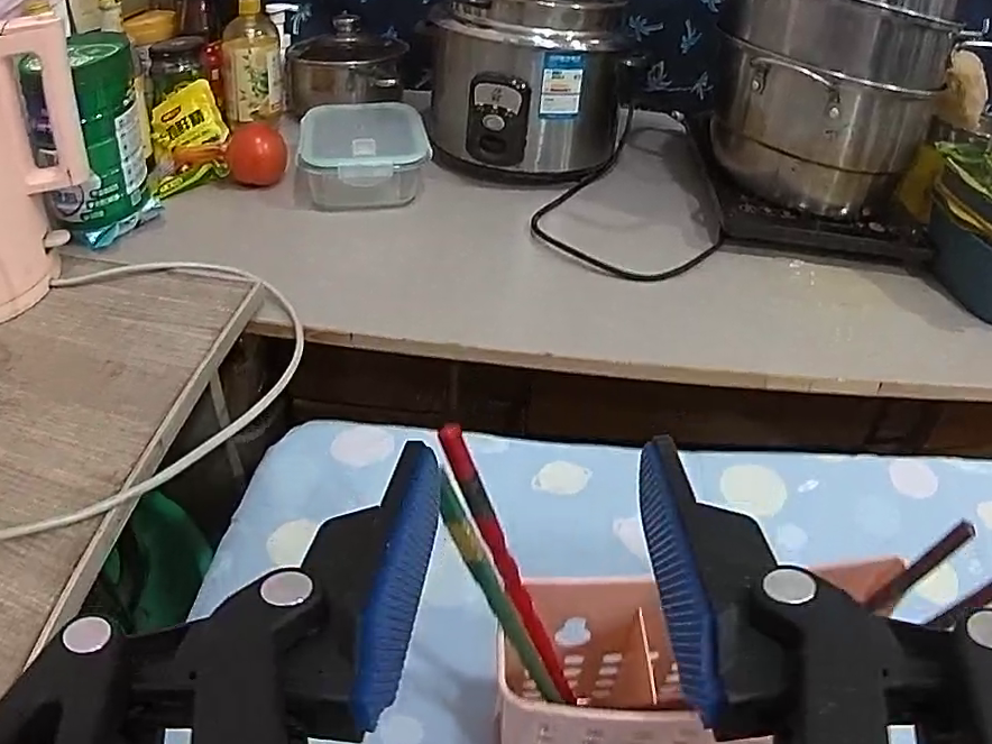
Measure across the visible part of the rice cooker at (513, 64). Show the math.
Physical size ≈ 25.5 cm
Edge pixels: (434, 68), (640, 60)
Size in pixels = sqrt((640 - 434)^2 + (68 - 60)^2) = 206 px
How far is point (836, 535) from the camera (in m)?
0.458
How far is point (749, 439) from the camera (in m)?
0.720
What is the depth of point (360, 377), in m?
0.675
